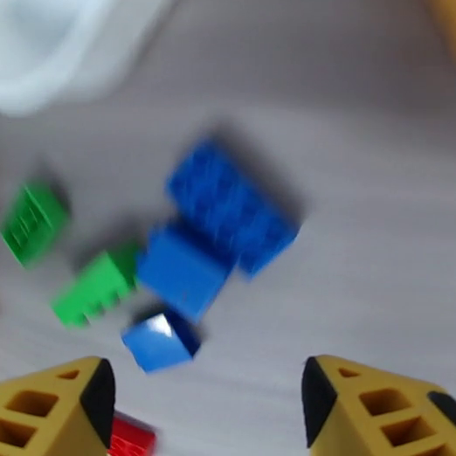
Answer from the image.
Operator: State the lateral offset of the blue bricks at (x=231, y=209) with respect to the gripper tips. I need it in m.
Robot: 0.005 m right
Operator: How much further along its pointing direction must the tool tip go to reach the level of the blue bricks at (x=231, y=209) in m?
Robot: 0.090 m
